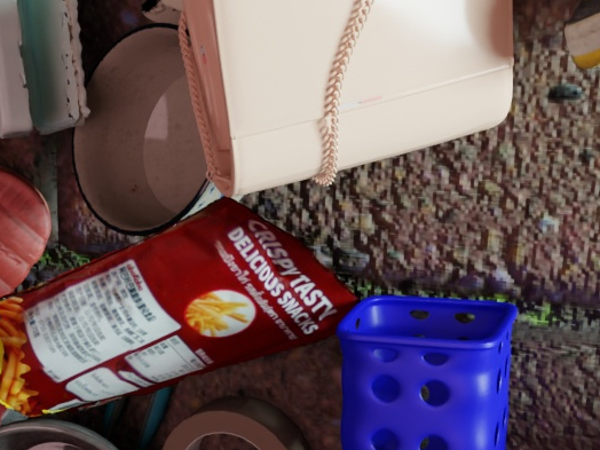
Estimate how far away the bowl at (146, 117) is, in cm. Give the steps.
Edge pixels: (115, 44), (163, 230)
Actual span: about 10.8 cm
Apparent span = sqrt((163 - 115)^2 + (230 - 44)^2) = 192 px
Focal length: about 1050 px
Depth = focal length * actual span / apparent span = 1050 * 10.8 / 192 = 59.1 cm
